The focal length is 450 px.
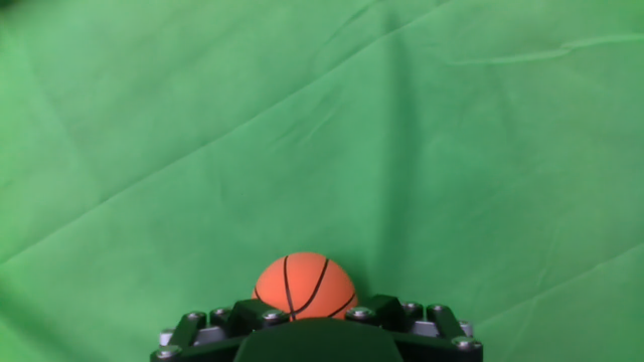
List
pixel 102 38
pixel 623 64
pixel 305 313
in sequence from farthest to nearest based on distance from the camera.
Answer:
pixel 102 38
pixel 623 64
pixel 305 313

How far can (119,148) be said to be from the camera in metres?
0.287

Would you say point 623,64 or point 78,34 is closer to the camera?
point 623,64

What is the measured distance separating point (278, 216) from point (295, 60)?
95 mm

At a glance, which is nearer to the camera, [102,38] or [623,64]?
[623,64]

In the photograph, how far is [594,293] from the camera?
0.264 metres

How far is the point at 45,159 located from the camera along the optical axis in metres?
0.291

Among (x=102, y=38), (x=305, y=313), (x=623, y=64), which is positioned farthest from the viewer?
(x=102, y=38)

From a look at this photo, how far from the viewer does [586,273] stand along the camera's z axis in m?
0.264

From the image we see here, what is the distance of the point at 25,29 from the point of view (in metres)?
0.289

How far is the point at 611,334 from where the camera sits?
26.4 cm

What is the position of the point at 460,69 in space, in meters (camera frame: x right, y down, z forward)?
(0.079, -0.062, 0.266)

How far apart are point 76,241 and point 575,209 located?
30.4 centimetres

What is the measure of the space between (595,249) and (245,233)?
0.676 feet

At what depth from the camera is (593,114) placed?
0.260 meters

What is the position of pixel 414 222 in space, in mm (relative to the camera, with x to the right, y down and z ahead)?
(53, 28, 272)

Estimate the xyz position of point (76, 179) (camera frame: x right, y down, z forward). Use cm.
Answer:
(-15.7, 0.2, 29.0)

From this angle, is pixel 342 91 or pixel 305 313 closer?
pixel 305 313

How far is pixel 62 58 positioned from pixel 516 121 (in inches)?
11.03

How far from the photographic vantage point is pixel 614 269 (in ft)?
0.861

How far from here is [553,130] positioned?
26.3 centimetres

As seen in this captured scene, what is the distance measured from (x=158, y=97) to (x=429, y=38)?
0.168 m

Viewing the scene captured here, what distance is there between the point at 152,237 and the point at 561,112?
257 mm
